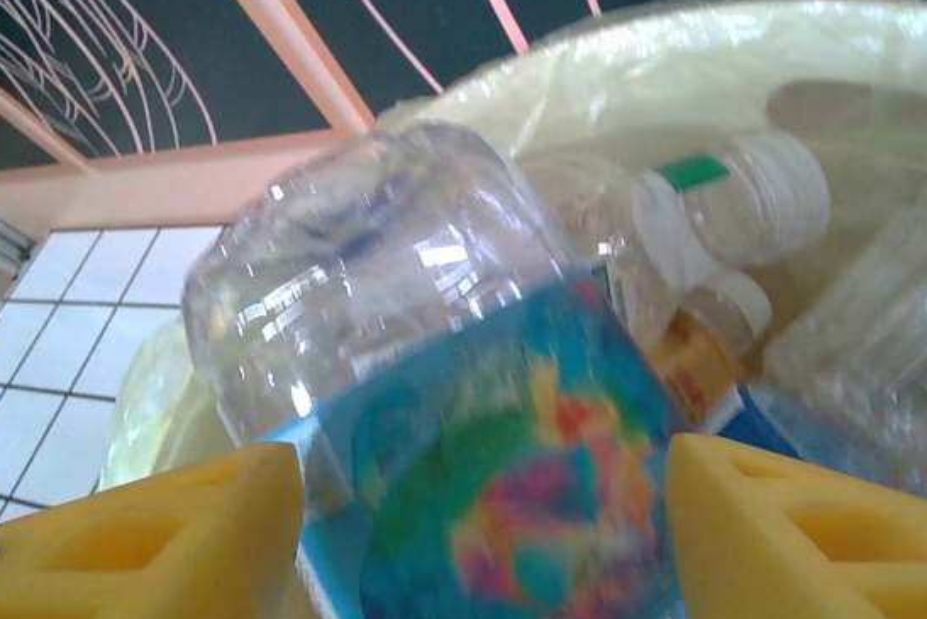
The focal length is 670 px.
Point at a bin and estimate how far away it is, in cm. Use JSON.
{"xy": [892, 85], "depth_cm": 19.9}
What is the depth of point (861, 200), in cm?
22.9
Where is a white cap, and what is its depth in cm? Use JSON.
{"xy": [732, 287], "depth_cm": 21.7}
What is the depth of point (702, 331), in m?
0.203
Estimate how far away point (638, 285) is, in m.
0.209
